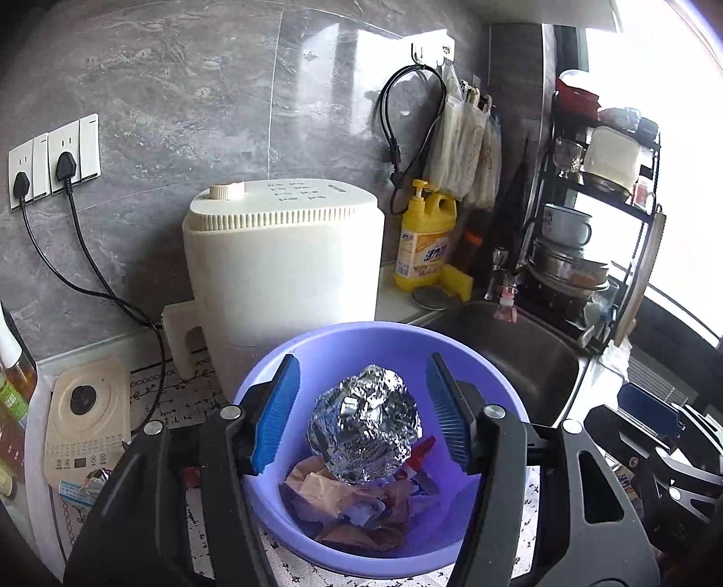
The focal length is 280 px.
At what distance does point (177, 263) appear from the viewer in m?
0.352

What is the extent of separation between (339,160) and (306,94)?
134mm

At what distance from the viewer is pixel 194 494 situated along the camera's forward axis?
0.199 m

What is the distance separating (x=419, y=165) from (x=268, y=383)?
0.563 m

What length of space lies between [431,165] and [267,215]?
443mm

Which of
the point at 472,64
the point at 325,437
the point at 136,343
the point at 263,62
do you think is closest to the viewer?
the point at 325,437

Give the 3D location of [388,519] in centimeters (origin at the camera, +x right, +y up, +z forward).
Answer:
(2.5, -21.1, 18.9)

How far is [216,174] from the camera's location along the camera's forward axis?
336 millimetres

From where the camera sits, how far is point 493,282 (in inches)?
23.68

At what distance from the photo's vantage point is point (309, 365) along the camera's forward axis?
21.6cm

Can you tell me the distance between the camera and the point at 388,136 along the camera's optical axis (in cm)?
45.7

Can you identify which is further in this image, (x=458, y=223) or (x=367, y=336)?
(x=458, y=223)

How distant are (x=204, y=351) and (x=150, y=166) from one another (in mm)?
300

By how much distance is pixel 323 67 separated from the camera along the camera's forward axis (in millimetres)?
342

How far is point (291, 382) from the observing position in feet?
0.347

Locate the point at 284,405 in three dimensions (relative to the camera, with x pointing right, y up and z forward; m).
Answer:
(-0.028, -0.043, 0.094)

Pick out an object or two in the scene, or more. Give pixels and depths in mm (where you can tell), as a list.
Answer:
- white appliance (280, 262): 210 mm
- crumpled foil ball (365, 423): 102 mm
- purple bucket (331, 352): 227 mm
- yellow detergent bottle (422, 244): 559 mm
- cream cooker (86, 415)

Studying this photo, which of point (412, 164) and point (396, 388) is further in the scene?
point (412, 164)
